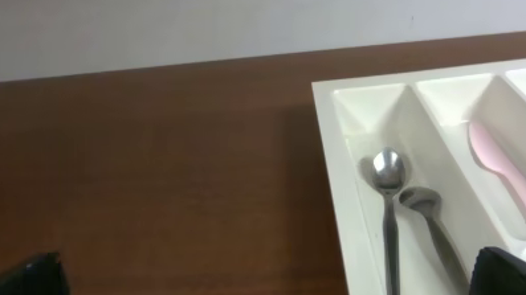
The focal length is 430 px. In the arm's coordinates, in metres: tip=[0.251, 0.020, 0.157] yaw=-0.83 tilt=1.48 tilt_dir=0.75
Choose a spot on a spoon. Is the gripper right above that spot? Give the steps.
Spoon: at (390, 168)
Where the gripper would land: below the image
Gap right in the image: about 0.081 m
Gap up in the image: about 0.223 m
Image right, in the arm's axes = (cos(yaw), sin(yaw)) = (cos(-0.83), sin(-0.83)) = (0.675, -0.738)
Image up, in the arm's axes = (-sin(yaw), cos(yaw)) = (0.738, 0.675)
Move = gap right * image right + gap up * image up = 0.081 * (0.675, -0.738) + 0.223 * (0.738, 0.675) = (0.219, 0.091) m
Target = tip + move = (0.251, 0.020) + (0.219, 0.091) = (0.470, 0.111) m
Length of the move = sqrt(0.219^2 + 0.091^2) = 0.237 m
Lined up (within 0.02 m)? 0.237 >= 0.02, so no
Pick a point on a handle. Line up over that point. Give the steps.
Handle: at (390, 220)
Where the gripper would land: below the image
Gap right in the image: about 0.071 m
Gap up in the image: about 0.178 m
Image right, in the arm's axes = (cos(yaw), sin(yaw)) = (cos(-0.83), sin(-0.83)) = (0.675, -0.738)
Image up, in the arm's axes = (-sin(yaw), cos(yaw)) = (0.738, 0.675)
Move = gap right * image right + gap up * image up = 0.071 * (0.675, -0.738) + 0.178 * (0.738, 0.675) = (0.179, 0.068) m
Target = tip + move = (0.251, 0.020) + (0.179, 0.068) = (0.430, 0.088) m
Length of the move = sqrt(0.179^2 + 0.068^2) = 0.191 m
Lined up before moving (within 0.02 m)? 0.191 >= 0.02, so no
